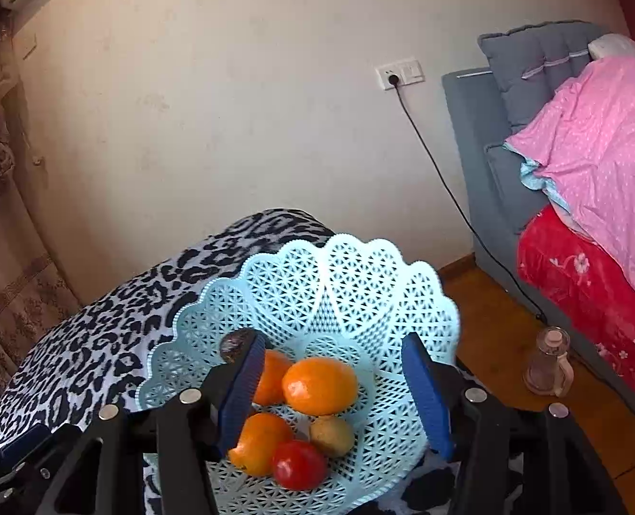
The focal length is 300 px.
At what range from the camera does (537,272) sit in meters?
0.786

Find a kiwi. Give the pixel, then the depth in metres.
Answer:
(333,436), 0.138 metres

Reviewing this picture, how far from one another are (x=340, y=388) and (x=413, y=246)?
3.557 feet

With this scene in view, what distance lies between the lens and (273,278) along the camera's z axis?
0.850 ft

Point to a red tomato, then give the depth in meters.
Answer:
(299, 465), 0.116 meters

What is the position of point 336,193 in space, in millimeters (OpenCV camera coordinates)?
(66, -226, 1028)

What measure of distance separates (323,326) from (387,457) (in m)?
0.132

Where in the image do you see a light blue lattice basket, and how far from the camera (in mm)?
(363, 277), 225 mm

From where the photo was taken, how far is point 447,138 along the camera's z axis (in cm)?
100.9

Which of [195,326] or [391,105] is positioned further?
[391,105]

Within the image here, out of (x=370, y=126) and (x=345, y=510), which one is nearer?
(x=345, y=510)

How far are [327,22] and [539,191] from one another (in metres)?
0.924

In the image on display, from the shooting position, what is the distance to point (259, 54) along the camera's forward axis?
79.4cm

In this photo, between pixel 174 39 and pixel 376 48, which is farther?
pixel 376 48

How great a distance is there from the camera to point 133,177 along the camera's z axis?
0.873m

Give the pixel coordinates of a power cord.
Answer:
(449,191)

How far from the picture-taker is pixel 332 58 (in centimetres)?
83.8

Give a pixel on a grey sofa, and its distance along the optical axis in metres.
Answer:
[478, 143], 0.898 metres

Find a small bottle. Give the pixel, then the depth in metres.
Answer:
(547, 361), 0.602 metres

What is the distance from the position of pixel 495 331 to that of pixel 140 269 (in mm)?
1368

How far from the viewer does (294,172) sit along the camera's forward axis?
0.975 meters

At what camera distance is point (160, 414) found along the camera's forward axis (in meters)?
0.062

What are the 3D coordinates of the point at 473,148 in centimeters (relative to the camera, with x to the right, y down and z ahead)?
(57.8, -41.4, 93.8)
